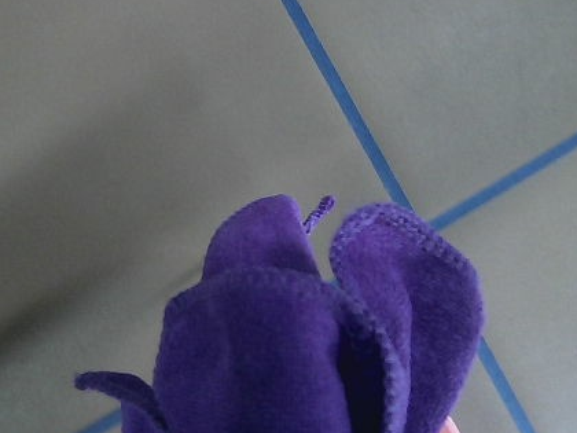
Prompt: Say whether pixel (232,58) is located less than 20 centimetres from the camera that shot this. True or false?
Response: false

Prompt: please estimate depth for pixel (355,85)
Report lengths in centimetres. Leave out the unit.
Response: 44.6

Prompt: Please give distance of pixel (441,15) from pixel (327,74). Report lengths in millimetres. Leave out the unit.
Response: 97

